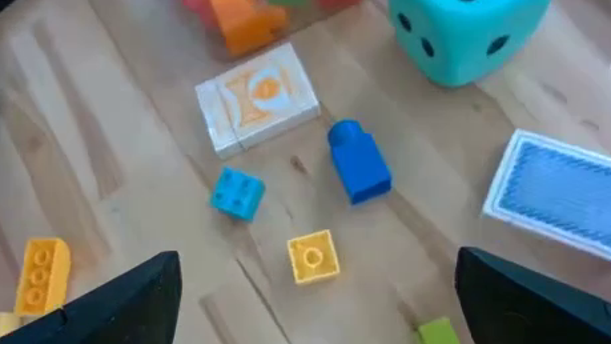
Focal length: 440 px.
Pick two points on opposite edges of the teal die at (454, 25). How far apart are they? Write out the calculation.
Real size ≈ 10.1 cm
Edges: (392, 25), (538, 25)
Apparent size = 538 - 392 = 146 px
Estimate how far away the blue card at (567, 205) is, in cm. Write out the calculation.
Real size ≈ 6.6 cm
Edges: (555, 241), (587, 150)
Apparent size = √((587 - 555)² + (241 - 150)²) = 96 px
Distance from the camera = focal length × real size / apparent size = 440 × 6.6 / 96 = 30.2 cm
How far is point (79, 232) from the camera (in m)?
0.386
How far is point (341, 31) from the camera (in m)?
0.376
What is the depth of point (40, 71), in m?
0.449
